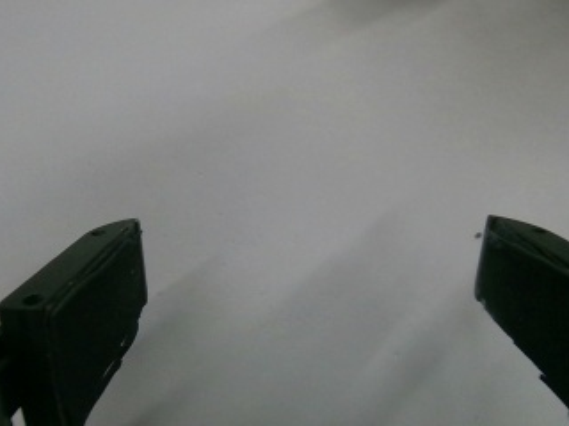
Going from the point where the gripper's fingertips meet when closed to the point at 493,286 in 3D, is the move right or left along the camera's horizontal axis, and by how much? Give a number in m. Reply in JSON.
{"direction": "right", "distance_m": 0.041}

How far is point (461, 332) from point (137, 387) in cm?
9.7

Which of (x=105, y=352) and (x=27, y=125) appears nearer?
(x=105, y=352)

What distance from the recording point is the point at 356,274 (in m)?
0.13

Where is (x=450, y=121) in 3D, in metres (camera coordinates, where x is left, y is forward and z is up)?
(-0.070, 0.165, 0.039)

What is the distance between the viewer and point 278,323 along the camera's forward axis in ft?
0.38

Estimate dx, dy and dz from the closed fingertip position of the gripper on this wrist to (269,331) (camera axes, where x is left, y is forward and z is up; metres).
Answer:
(0.010, 0.002, -0.028)

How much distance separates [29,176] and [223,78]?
0.09 m

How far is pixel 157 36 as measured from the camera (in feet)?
0.58

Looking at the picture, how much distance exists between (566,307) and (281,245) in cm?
7.9

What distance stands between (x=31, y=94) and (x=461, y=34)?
203 mm

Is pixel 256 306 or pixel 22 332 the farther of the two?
pixel 256 306

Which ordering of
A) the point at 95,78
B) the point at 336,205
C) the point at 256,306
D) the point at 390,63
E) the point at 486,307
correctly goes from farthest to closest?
1. the point at 390,63
2. the point at 95,78
3. the point at 336,205
4. the point at 256,306
5. the point at 486,307

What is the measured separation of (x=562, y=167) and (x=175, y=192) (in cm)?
15.2

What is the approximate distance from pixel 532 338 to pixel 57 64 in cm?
19.3

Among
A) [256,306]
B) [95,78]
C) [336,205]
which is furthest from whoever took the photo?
[95,78]

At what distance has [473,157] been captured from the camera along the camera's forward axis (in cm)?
15.6

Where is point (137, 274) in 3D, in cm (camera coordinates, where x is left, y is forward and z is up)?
(3.3, 8.6, -1.4)

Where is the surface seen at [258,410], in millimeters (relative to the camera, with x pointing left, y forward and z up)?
(7, 104, -54)

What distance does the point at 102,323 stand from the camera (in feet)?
0.23

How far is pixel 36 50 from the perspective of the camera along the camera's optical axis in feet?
0.55

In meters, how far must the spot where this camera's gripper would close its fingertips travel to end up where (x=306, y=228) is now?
0.02

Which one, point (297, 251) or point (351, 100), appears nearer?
point (297, 251)

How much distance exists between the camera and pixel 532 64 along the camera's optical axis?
0.19 meters

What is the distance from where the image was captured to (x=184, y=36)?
0.588 feet

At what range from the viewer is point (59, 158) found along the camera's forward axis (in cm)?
14.0

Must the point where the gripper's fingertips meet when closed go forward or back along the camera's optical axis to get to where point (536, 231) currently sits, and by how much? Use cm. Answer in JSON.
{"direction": "back", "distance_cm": 3.2}
